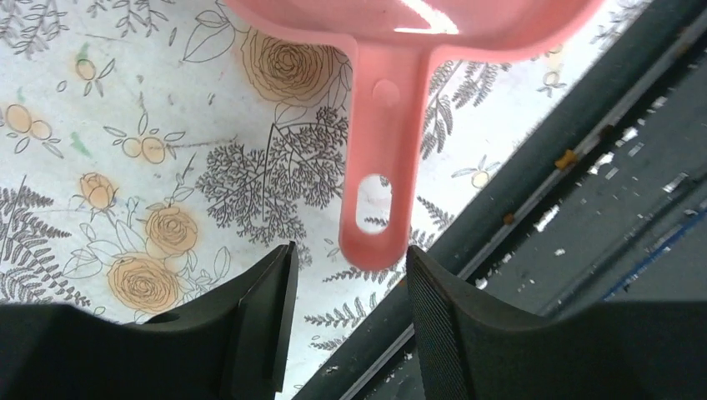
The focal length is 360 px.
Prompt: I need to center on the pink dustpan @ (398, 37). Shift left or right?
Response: The answer is right.

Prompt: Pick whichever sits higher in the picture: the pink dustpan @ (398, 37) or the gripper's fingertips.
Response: The pink dustpan @ (398, 37) is higher in the picture.

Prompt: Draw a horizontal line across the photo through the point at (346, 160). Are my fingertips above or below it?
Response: In the photo, the fingertips are below the point at (346, 160).

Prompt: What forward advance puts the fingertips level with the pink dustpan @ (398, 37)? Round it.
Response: 5 cm in the pointing direction.

